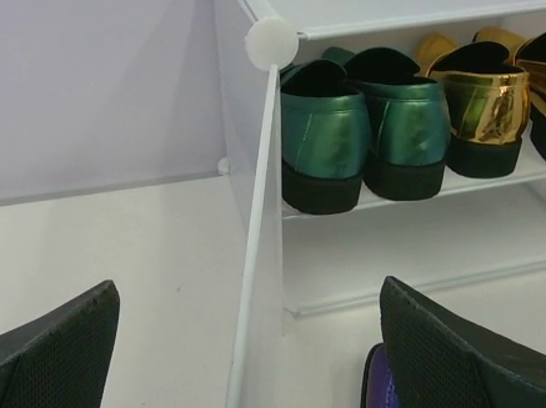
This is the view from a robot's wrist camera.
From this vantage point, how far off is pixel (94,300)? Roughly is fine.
Roughly 12 cm from the viewpoint.

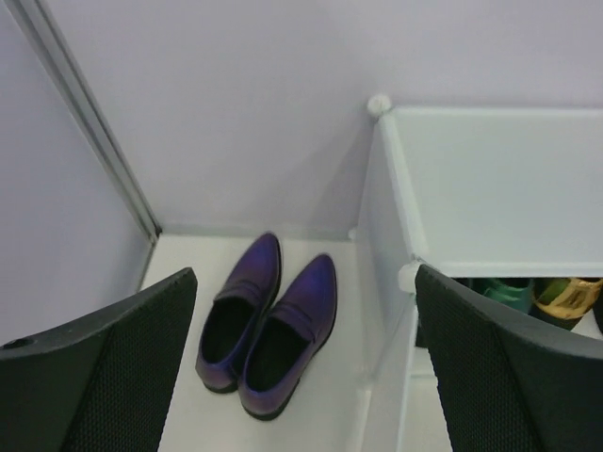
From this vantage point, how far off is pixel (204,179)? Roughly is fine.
Roughly 69 cm from the viewpoint.

